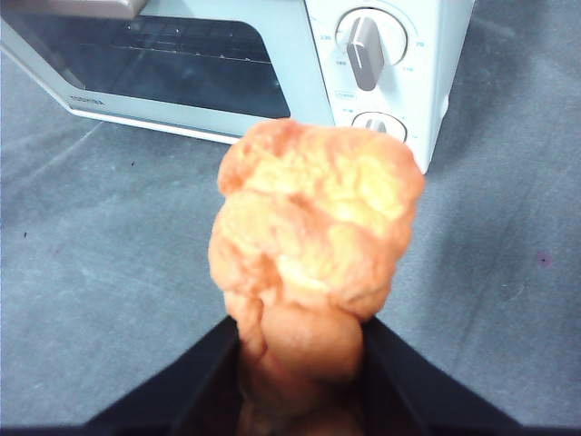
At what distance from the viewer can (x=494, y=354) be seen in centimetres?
27.1

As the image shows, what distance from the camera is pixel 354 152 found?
0.099 meters

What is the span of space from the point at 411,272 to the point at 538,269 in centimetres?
8.6

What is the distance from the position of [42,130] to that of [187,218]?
239mm

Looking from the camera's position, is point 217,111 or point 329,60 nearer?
point 329,60

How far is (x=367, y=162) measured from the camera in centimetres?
9.7

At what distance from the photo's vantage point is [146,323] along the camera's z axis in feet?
1.106

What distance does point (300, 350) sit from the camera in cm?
8.6

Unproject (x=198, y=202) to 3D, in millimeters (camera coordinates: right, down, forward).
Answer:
(-92, -14, 379)

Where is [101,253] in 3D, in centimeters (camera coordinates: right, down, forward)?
(-18.1, 3.4, 37.8)

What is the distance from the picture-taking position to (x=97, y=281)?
36.6cm

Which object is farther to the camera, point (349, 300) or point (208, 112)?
point (208, 112)

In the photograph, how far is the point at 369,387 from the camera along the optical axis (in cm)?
9.7

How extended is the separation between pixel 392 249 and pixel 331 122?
20.6cm

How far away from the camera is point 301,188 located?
9.6cm

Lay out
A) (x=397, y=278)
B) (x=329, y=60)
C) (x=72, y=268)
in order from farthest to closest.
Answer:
(x=72, y=268) > (x=397, y=278) > (x=329, y=60)

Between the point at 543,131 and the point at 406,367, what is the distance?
0.322m

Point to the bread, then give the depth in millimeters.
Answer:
[313,236], 91 millimeters
